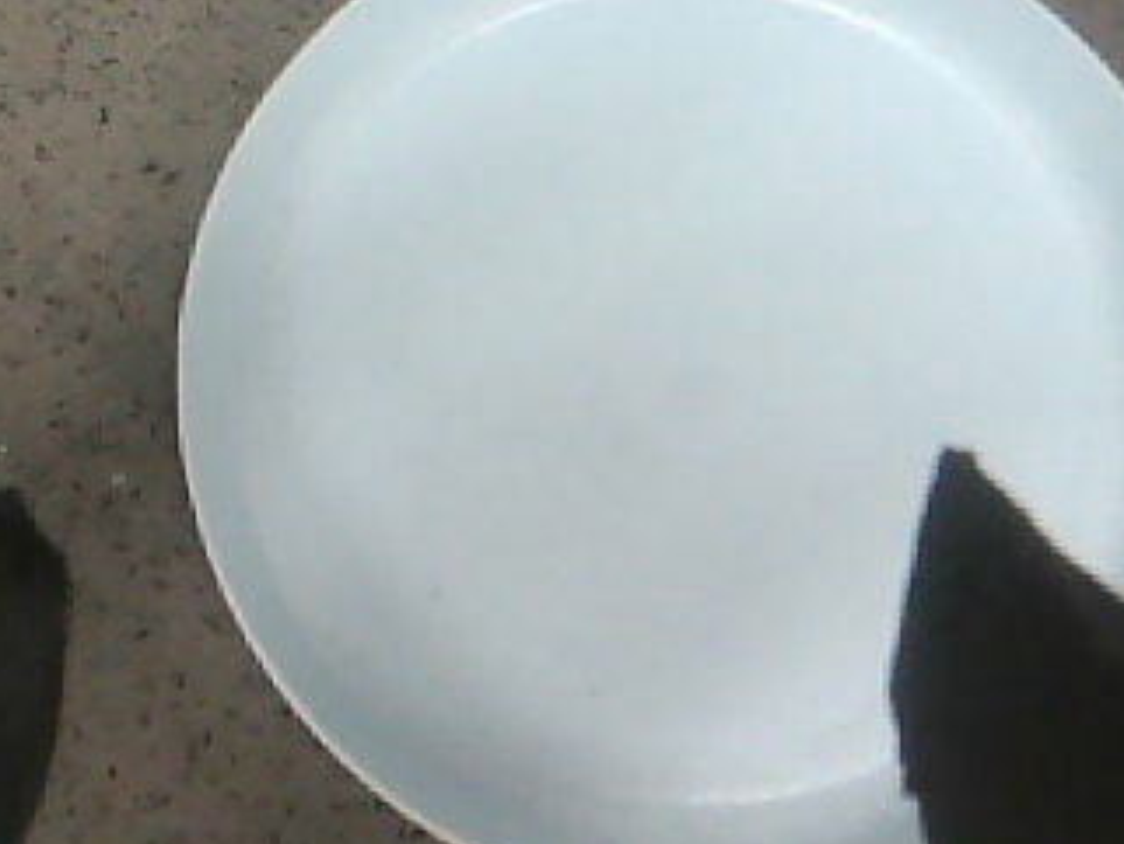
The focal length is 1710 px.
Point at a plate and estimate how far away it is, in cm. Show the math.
Position in the image: (688, 201)
Edge pixels: (308, 724), (1080, 43)
Size in the image = sqrt((1080 - 308)^2 + (724 - 43)^2) = 1029 px
True size: about 18.3 cm
Distance = focal length * true size / size in the image = 1710 * 18.3 / 1029 = 30.4 cm
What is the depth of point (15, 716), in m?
0.105
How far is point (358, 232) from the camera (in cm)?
31.7
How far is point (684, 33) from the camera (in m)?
0.330
